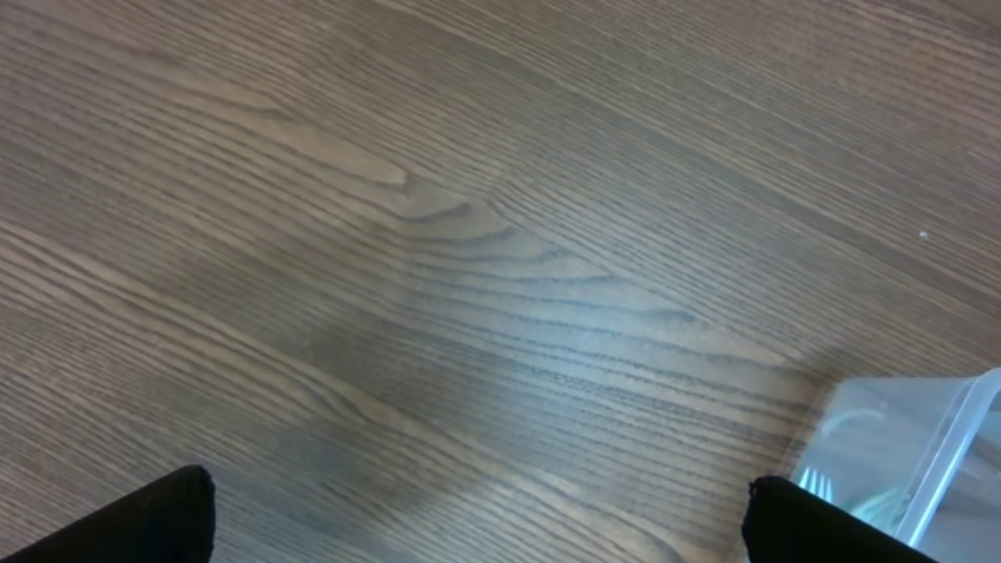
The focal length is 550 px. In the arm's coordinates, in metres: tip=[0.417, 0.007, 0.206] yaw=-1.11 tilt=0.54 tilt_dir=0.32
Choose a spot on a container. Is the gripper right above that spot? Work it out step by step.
Container: at (908, 460)
Going straight down, the gripper lands at: (450, 393)
Offset right in the image ≈ 0.202 m
Offset up in the image ≈ -0.023 m
Image right, in the arm's axes = (cos(yaw), sin(yaw)) = (cos(-1.11), sin(-1.11)) = (0.445, -0.896)
Image up, in the arm's axes = (-sin(yaw), cos(yaw)) = (0.896, 0.445)
Move = offset right × image right + offset up × image up = 0.202 × (0.445, -0.896) + (-0.023) × (0.896, 0.445) = (0.069, -0.191) m
Target = tip + move = (0.417, 0.007) + (0.069, -0.191) = (0.486, -0.184) m
Length of the move = √(0.069² + (-0.191)²) = 0.203 m
Lined up (within 0.02 m)? 0.203 ≥ 0.02, so no
